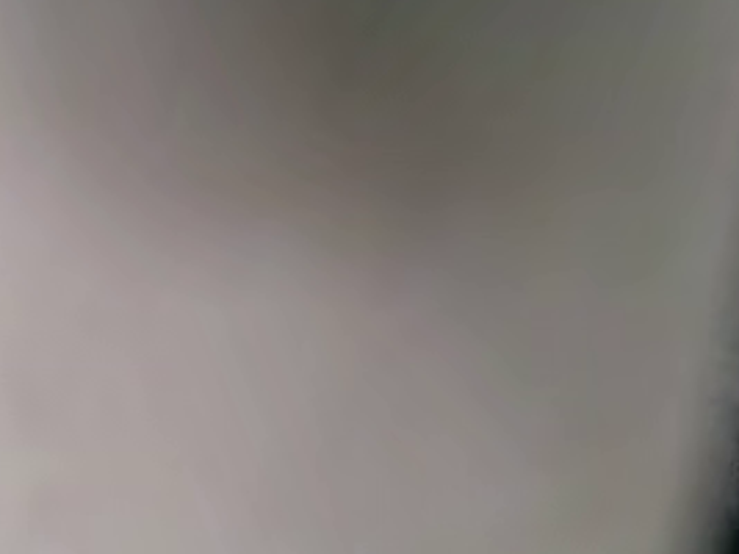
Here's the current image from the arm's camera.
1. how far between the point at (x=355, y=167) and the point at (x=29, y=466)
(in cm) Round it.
Around 2 cm.
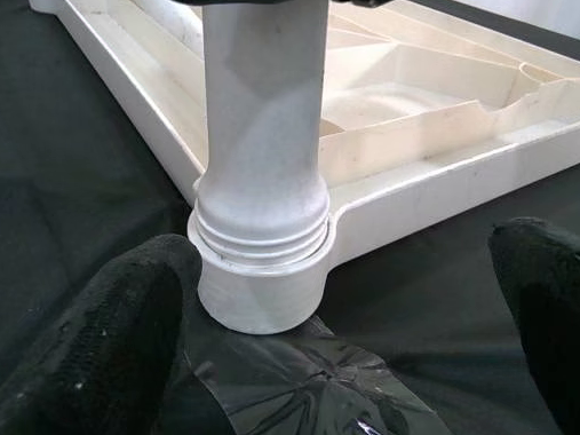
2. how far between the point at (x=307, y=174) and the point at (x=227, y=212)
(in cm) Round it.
Around 3 cm.
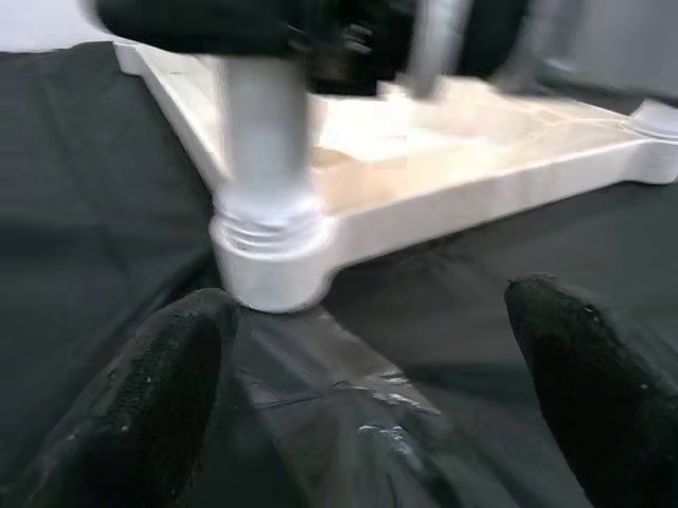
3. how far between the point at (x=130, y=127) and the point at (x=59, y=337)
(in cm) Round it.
Around 26 cm.
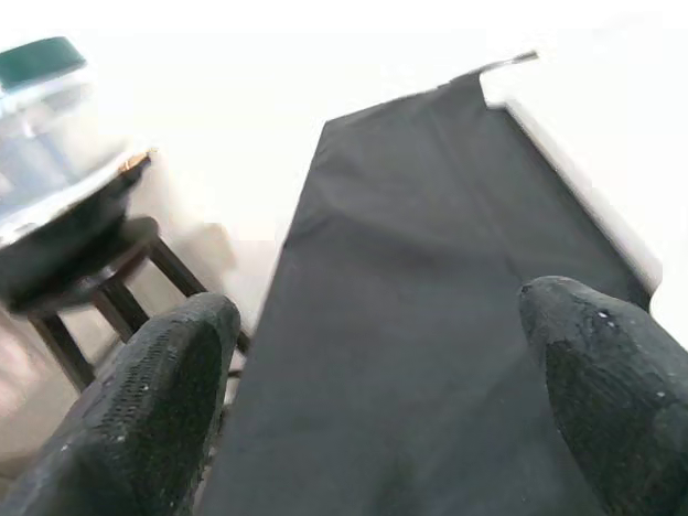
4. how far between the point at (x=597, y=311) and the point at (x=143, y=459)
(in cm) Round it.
Around 7 cm.
